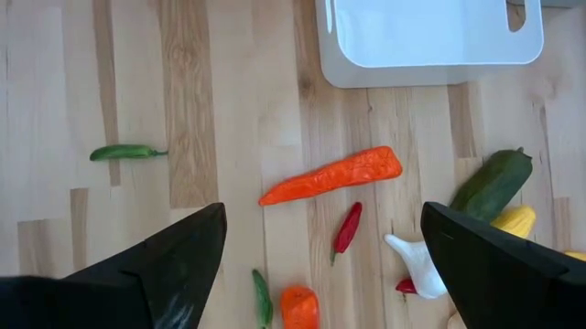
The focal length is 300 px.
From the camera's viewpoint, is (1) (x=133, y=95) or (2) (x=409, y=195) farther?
(2) (x=409, y=195)

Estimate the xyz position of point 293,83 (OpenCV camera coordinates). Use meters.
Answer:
(-0.003, -0.087, 0.313)

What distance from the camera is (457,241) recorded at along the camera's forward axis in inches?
3.38

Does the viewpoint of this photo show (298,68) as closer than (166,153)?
No

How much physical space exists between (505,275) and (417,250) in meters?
0.249

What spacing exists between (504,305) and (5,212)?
1.199 feet

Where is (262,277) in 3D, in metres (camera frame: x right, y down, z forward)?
(-0.034, 0.111, 0.298)

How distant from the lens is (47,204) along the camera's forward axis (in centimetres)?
27.0

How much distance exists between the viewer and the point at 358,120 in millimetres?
323

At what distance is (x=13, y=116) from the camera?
26.8 cm

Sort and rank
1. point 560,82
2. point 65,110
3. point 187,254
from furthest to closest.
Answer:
1. point 560,82
2. point 65,110
3. point 187,254

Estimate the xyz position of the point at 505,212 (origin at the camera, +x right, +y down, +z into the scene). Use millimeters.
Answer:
(238, 52, 337)

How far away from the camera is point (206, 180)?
0.294 metres

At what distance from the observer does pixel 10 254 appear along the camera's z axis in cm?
26.3

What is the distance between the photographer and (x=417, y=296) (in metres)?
0.327

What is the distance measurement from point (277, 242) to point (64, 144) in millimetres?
222

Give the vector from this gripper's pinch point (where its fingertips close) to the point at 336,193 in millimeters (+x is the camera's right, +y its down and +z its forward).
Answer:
(32, 10, 207)

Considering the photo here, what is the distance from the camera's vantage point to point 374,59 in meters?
0.328

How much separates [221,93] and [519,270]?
0.930 feet

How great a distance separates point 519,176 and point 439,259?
29.8cm

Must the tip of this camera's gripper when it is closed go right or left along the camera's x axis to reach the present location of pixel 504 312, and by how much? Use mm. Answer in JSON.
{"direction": "right", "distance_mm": 39}

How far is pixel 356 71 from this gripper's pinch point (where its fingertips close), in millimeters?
184

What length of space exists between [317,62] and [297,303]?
243mm

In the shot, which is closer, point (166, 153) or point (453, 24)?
point (166, 153)

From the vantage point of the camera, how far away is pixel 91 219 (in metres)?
0.275

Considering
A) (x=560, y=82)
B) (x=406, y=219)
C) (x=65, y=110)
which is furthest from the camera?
(x=560, y=82)

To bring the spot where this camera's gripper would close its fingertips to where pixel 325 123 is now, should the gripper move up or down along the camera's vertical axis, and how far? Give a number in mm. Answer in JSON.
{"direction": "up", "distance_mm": 64}
